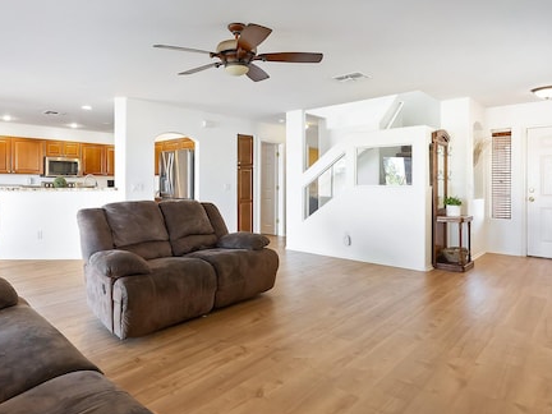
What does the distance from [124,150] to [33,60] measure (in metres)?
1.81

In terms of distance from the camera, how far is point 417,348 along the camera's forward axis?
2838mm

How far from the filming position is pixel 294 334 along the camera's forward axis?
9.77 feet

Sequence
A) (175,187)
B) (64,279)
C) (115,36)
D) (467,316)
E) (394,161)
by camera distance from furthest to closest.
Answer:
(175,187)
(394,161)
(64,279)
(467,316)
(115,36)

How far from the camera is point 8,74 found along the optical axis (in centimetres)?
376

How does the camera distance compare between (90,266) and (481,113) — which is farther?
(481,113)

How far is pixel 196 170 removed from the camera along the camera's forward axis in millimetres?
6311

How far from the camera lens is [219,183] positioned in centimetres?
661

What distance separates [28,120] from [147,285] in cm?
601

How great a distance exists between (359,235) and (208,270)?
3080mm

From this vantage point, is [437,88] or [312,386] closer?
[312,386]

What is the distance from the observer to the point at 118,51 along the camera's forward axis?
320 centimetres

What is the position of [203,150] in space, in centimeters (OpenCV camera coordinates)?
(-124, -97, 629)

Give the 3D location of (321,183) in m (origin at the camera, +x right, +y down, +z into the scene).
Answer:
(0.71, -0.40, 6.30)

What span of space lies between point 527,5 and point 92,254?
366 centimetres

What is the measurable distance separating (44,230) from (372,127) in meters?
5.35

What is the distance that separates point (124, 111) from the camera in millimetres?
4992

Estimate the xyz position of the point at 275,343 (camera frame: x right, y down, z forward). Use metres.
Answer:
(-0.02, 0.96, 2.80)

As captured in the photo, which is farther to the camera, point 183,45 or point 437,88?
point 437,88

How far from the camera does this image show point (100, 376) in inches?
51.9

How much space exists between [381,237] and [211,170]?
2.91 m

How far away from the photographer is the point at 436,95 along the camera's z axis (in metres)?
5.32

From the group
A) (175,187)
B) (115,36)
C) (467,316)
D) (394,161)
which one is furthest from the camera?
(175,187)
